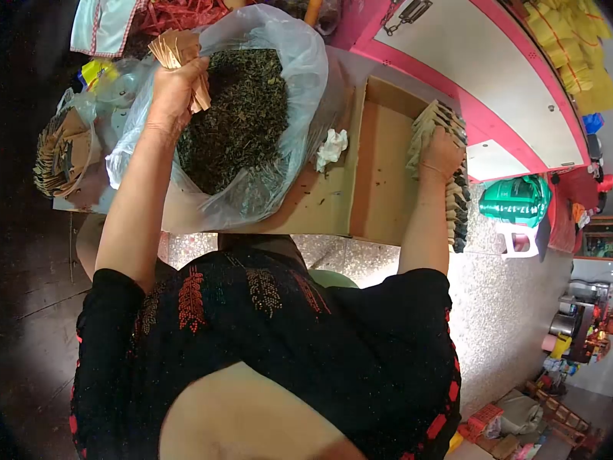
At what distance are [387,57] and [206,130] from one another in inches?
19.68

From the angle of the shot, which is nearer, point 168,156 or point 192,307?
point 192,307

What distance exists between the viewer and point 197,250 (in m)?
0.89

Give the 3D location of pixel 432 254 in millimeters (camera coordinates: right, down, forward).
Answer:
(196, 39, 329)

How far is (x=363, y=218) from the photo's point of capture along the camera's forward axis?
458mm

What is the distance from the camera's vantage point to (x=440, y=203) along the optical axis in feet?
1.21

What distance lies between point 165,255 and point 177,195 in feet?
2.21

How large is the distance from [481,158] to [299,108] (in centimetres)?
104.3

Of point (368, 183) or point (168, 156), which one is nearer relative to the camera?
point (168, 156)

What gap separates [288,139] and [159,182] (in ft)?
0.71

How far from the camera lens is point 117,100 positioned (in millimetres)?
323

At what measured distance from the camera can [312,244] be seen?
3.279ft

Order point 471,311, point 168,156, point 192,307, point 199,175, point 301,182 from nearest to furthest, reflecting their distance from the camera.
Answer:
point 192,307
point 168,156
point 199,175
point 301,182
point 471,311

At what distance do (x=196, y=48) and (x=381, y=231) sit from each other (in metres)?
0.46

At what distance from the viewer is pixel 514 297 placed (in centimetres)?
156.6

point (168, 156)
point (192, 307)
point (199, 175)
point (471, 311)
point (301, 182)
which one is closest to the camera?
point (192, 307)

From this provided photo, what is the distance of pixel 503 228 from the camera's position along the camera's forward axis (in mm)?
1339

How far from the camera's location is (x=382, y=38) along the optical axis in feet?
1.29

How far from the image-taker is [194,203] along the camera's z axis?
1.073 ft

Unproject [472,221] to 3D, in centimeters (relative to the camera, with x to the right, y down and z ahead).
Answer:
(112.5, -5.6, 130.6)

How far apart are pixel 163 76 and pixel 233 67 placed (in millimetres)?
141

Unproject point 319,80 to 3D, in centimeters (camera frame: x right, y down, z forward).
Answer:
(1.8, -22.7, 30.5)
